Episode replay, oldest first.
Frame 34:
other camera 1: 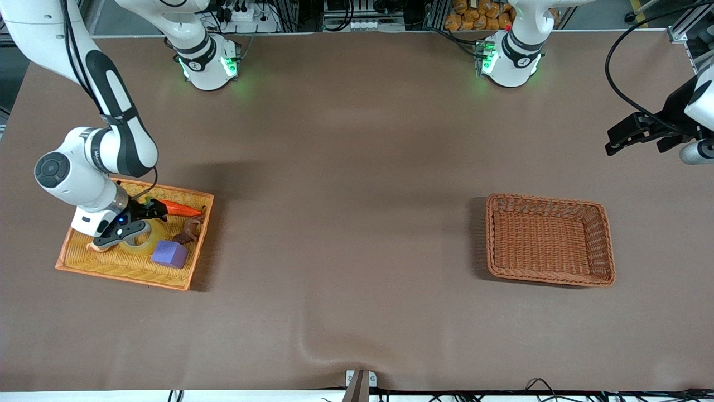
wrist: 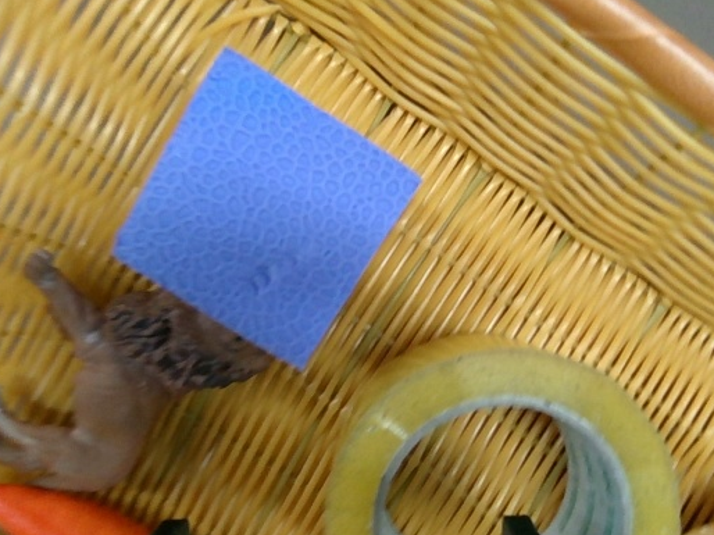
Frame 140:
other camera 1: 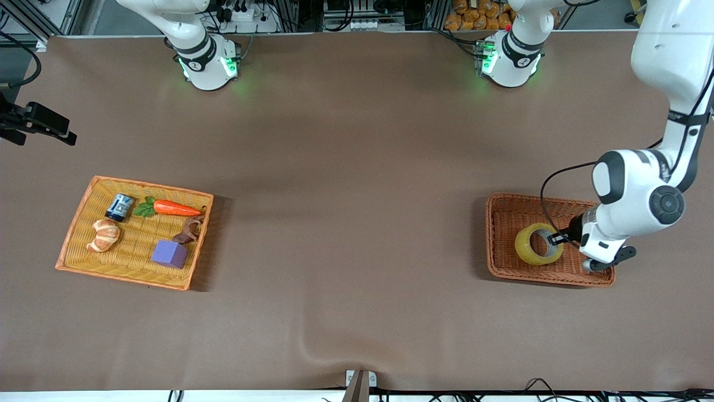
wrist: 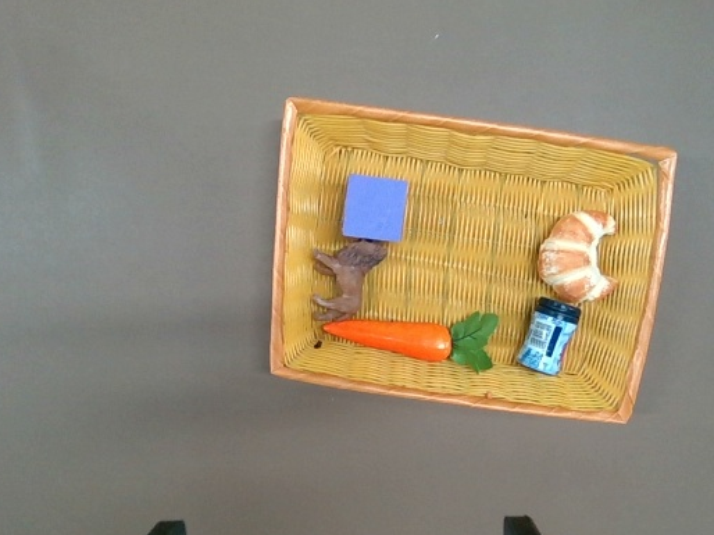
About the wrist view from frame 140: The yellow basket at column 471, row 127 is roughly 39.4 cm across.
